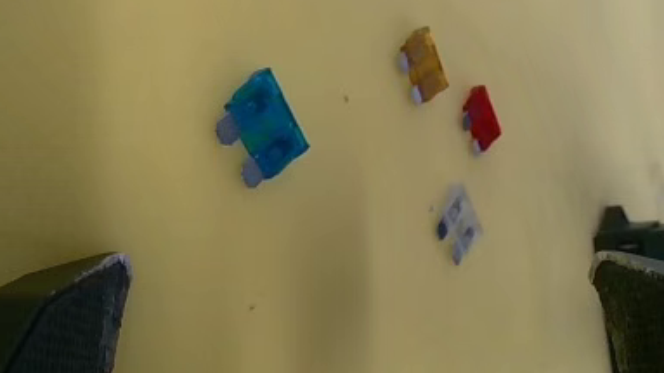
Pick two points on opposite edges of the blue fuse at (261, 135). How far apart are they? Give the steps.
Actual size ≈ 1.8 cm
Edges: (237, 90), (281, 171)
Apparent size = √((281 − 237)² + (171 − 90)²) = 92 px
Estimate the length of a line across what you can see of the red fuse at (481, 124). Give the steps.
Actual size ≈ 1.8 cm
Edges: (470, 94), (489, 146)
Apparent size = √((489 − 470)² + (146 − 94)²) = 55 px
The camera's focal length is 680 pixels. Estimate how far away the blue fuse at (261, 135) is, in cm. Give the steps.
Distance from the camera = focal length × actual size ÷ apparent size = 680 × 1.8 ÷ 92 = 13.3 cm
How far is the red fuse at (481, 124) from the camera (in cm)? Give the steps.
Distance from the camera = focal length × actual size ÷ apparent size = 680 × 1.8 ÷ 55 = 22.3 cm
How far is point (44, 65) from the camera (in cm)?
10.0
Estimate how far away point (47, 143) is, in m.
0.099
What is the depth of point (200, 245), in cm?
11.9
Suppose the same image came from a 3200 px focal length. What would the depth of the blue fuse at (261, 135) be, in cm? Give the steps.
Distance from the camera = focal length × actual size ÷ apparent size = 3200 × 1.8 ÷ 92 = 62.6 cm
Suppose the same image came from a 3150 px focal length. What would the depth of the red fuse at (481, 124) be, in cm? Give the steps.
Distance from the camera = focal length × actual size ÷ apparent size = 3150 × 1.8 ÷ 55 = 103.1 cm
